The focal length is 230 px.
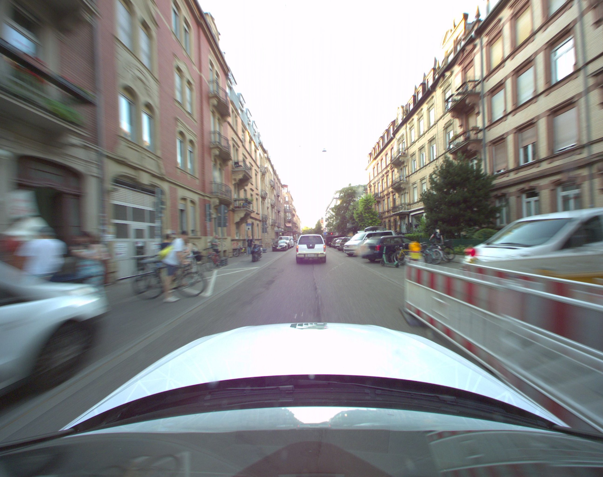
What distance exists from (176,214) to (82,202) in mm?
4702

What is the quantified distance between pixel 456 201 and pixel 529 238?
411 inches

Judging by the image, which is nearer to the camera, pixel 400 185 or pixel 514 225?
pixel 514 225

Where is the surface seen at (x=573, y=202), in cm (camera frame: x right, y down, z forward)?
(505, -63, 426)

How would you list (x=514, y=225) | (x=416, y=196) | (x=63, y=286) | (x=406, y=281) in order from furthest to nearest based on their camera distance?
(x=416, y=196), (x=514, y=225), (x=406, y=281), (x=63, y=286)

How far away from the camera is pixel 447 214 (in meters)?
15.2

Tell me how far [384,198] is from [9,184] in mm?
39293

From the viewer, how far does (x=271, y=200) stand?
4336 centimetres

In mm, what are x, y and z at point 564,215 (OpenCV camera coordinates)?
(6121, -513, 5340)

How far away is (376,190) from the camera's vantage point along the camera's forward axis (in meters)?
43.1

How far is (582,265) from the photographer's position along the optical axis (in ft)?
13.6

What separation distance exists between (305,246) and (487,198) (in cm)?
1290

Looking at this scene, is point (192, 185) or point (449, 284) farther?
point (192, 185)

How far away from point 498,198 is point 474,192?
9.47 feet

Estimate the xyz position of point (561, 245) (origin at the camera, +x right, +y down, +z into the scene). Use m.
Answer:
(5.55, 0.17, 4.90)

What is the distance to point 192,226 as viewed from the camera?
13.5 metres

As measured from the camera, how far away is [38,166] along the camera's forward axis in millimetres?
5929

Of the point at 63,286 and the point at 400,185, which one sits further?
the point at 400,185

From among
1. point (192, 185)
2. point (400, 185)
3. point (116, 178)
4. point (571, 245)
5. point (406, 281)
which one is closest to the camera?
point (406, 281)

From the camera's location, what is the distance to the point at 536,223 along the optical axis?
649 cm

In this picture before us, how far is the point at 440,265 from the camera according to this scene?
10.9ft

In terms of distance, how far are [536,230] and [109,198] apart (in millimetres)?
13501

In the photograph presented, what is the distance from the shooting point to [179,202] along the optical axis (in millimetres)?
12160
